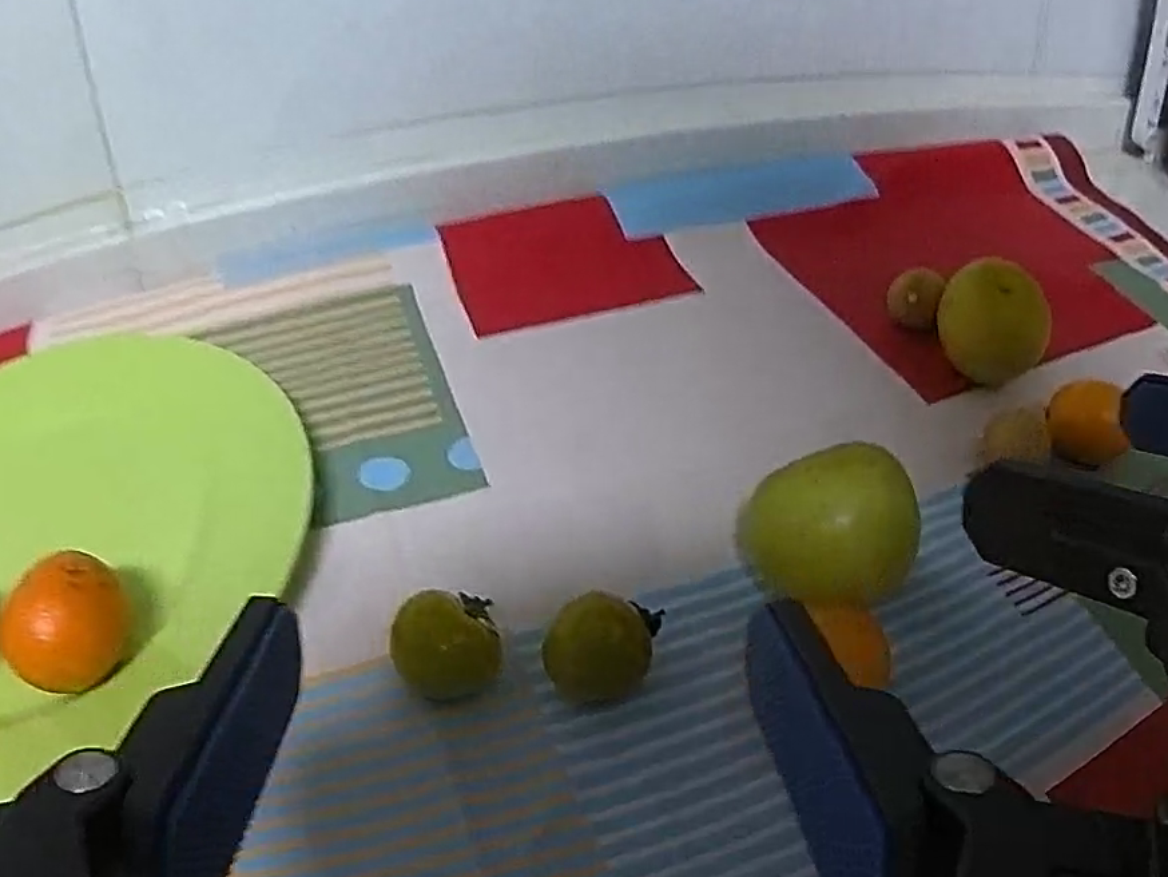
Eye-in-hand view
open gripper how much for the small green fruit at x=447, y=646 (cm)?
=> 2.9 cm
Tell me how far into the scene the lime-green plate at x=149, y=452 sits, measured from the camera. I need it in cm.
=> 28.4 cm
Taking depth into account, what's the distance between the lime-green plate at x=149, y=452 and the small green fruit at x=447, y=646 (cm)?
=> 15.3 cm
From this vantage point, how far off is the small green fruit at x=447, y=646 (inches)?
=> 7.9 in
